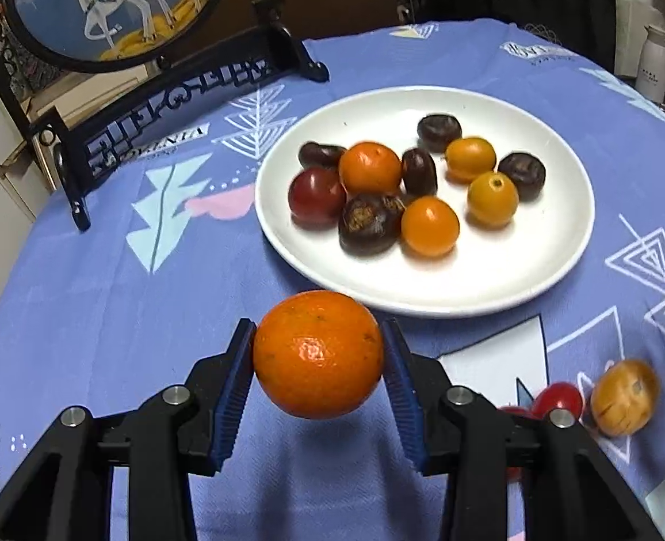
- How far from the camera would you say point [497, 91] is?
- roughly 13.8 in
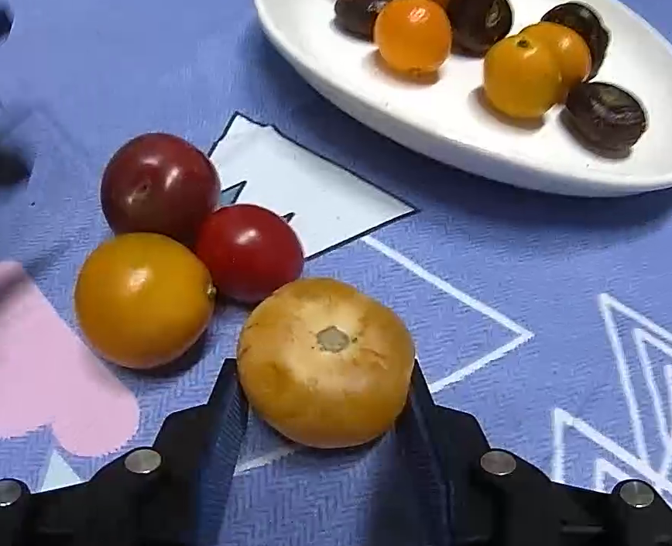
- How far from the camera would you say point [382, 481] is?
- roughly 4.6 in
